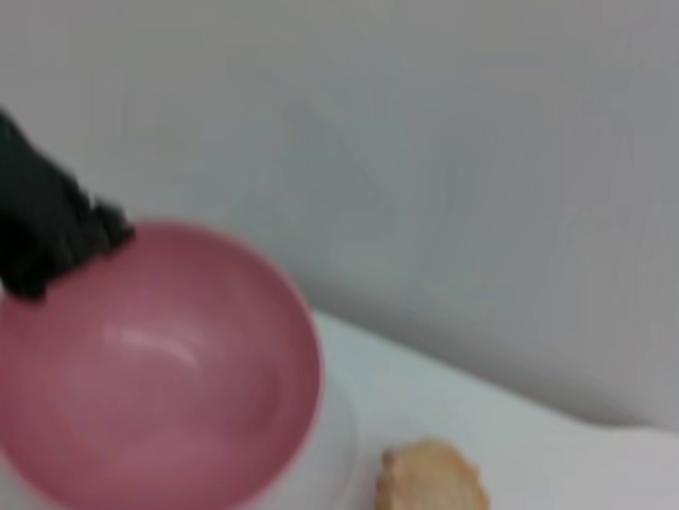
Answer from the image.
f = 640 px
What's the distance to the point at (371,413) from the camera position? Tell me briefly. Answer: I'd estimate 416 mm.
Tell me the distance from the camera to the point at (186,266). Tell me briefly. Answer: Approximately 361 mm.
From the camera's point of view, is the point at (390,238) more than 1000 mm away? Answer: no
Which one is farther, camera-wise: the point at (442,421) or the point at (71,50)? Tell me briefly. Answer: I'd go with the point at (71,50).
How far from the camera would you say the point at (281,151) is? Tell me briefly. Answer: I'd say 457 mm.
What's the camera depth reading for the point at (438,194)? Tell me briefly. Answer: Close to 416 mm.
I need the actual distance from the point at (281,151) to the point at (442,421), not the on-screen one. Tell me briefly. Answer: 215 mm or so.
